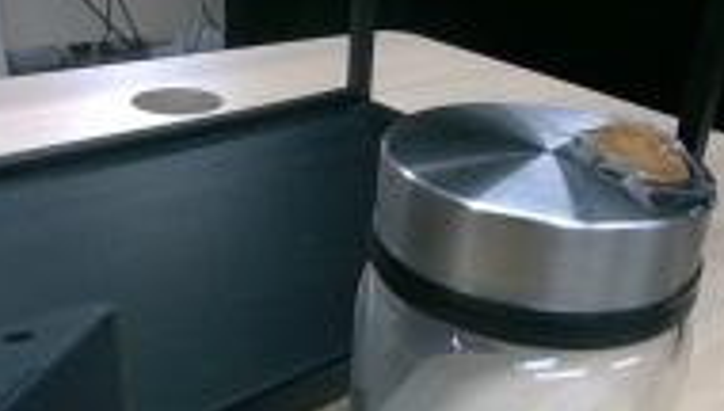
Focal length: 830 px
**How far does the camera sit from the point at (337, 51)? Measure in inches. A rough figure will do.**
~25 in.

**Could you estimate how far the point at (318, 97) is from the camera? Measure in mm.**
~455 mm.

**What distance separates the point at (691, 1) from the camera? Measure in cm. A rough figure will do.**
~94 cm.

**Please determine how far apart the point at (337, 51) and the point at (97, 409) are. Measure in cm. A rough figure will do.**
~56 cm.

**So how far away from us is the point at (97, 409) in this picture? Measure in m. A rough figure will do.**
~0.08 m.

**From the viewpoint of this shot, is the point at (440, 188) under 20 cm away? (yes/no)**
Yes.

